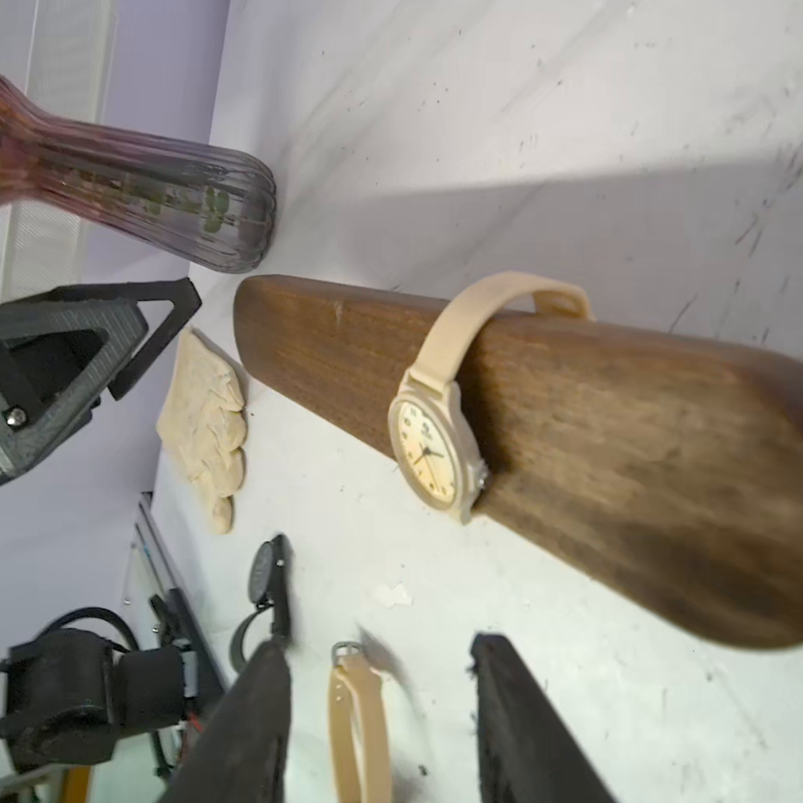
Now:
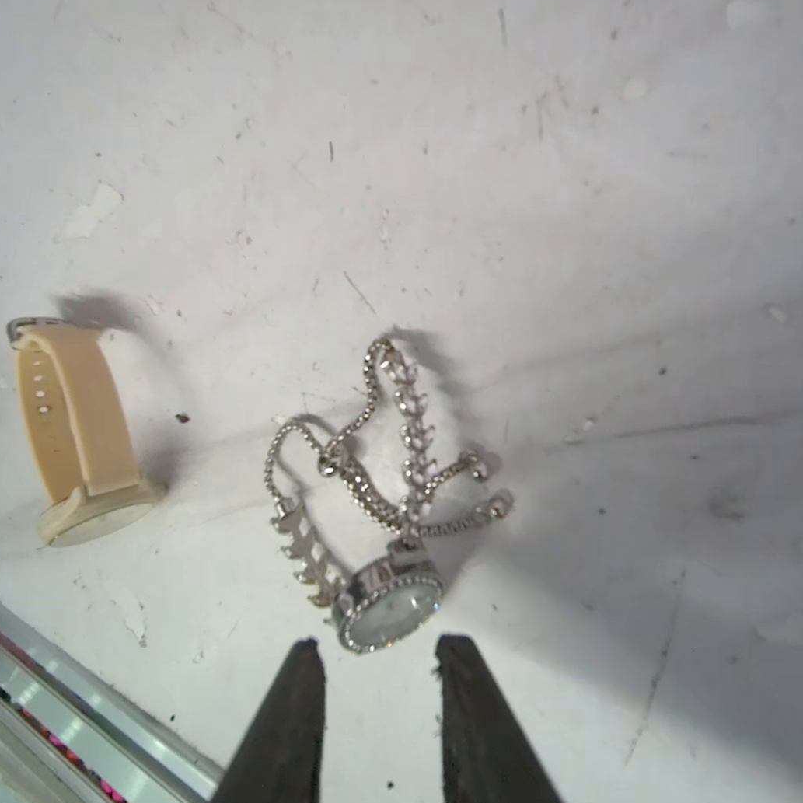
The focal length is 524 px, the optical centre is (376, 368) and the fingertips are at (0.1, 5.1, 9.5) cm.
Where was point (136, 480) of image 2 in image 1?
out of view
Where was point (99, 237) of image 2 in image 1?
[394, 613]
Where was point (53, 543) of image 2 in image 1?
out of view
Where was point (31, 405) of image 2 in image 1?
[333, 716]
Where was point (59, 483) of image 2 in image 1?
[345, 792]
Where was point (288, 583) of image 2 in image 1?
out of view
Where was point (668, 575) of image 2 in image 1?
out of view
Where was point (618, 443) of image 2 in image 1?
out of view
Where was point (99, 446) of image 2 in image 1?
[373, 786]
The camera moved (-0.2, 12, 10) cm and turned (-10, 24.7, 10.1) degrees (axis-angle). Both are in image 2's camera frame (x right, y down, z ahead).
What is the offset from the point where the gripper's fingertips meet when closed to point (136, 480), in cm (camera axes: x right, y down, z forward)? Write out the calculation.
Same point in image 1: out of view, so can't triangulate
Depth by eye ≈ 15.2 cm
Right of the camera ≈ -7.0 cm
Down from the camera ≈ 3.0 cm
From the fingertips = (right, down, depth) - fingertips = (-7.0, 3.0, 15.2) - (0.1, 5.1, 9.5) = (-7.1, -2.1, 5.7) cm
Would closing now pinch that exact spot? no
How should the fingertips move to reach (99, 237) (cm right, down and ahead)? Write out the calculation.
Same point in image 1: (394, 613)
Lens distortion: small, but non-square pixels can throw off triangulation
Depth by eye ≈ 17.6 cm
Right of the camera ≈ -9.3 cm
Down from the camera ≈ -4.1 cm
From the fingertips = (right, down, depth) - fingertips = (-9.3, -4.1, 17.6) - (0.1, 5.1, 9.5) = (-9.4, -9.2, 8.1) cm
Would closing now pinch that exact spot? no
